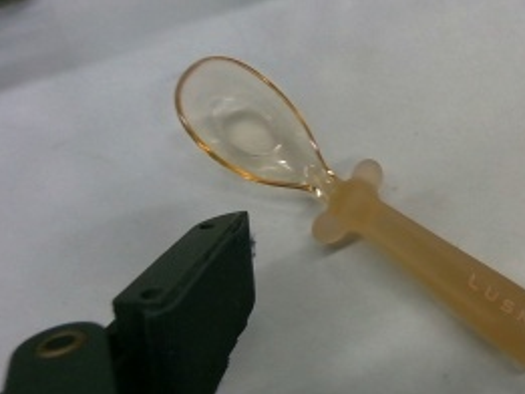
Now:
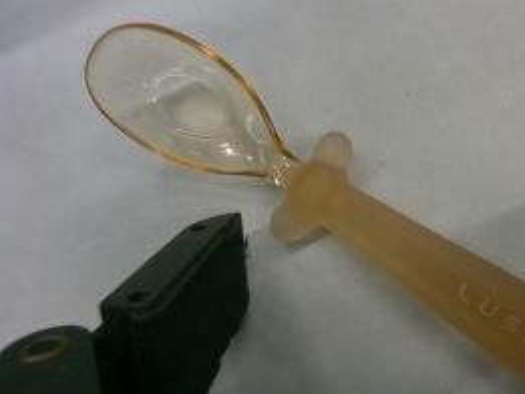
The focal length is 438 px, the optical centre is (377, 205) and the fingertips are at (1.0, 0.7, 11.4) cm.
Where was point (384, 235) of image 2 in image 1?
[407, 241]
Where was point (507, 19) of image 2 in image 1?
[492, 82]
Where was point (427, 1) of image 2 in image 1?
[432, 62]
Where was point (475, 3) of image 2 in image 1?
[469, 67]
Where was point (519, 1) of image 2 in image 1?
[502, 69]
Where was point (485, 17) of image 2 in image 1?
[476, 79]
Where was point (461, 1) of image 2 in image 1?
[458, 65]
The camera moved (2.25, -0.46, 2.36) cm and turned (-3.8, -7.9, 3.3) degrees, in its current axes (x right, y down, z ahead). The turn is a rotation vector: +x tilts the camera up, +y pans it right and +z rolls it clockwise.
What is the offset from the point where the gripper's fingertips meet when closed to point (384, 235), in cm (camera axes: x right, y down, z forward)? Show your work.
Same point in image 1: (407, 241)
Lens distortion: small
With the camera's turn undone = (407, 241) rotated by (3.8, 7.9, -3.3) degrees = (470, 209)
Shift in x = 470 - 384 = 86 px
Pixels from centre = 470 - 377 = 93 px
Depth = (focal length × move right - pixels from centre × move ahead) / shift = (438 × 2.25 - 93 × 2.36) / 86 = (985.5 - 219.48) / 86 = 766.02 / 86 = 8.9 cm
Right of the camera = (x - centre x) × depth / focal length = (384 - 377) × 8.9 / 438 = 0.1 cm
Down from the camera = (y - centre y) × depth / focal length = (235 - 205) × 8.9 / 438 = 0.6 cm
From the fingertips = (right, down, depth) - fingertips = (0.1, 0.6, 8.9) - (1.0, 0.7, 11.4) = (-0.9, -0.1, -2.5) cm
Between the fingers? yes
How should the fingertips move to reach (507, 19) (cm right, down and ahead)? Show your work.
Same point in image 1: (492, 82)
Lens distortion: small
With the camera's turn undone = (492, 82) rotated by (3.8, 7.9, -3.3) degrees = (554, 35)
Shift in x = 554 - 507 = 47 px
Pixels from centre = 554 - 377 = 177 px
Depth = (focal length × move right - pixels from centre × move ahead) / shift = (438 × 2.25 - 177 × 2.36) / 47 = (985.5 - 417.72) / 47 = 567.78 / 47 = 12.1 cm
Right of the camera = (x - centre x) × depth / focal length = (507 - 377) × 12.1 / 438 = 3.6 cm
Down from the camera = (y - centre y) × depth / focal length = (19 - 205) × 12.1 / 438 = -5.1 cm
From the fingertips = (right, down, depth) - fingertips = (3.6, -5.1, 12.1) - (1.0, 0.7, 11.4) = (2.6, -5.8, 0.7) cm
Between the fingers? no
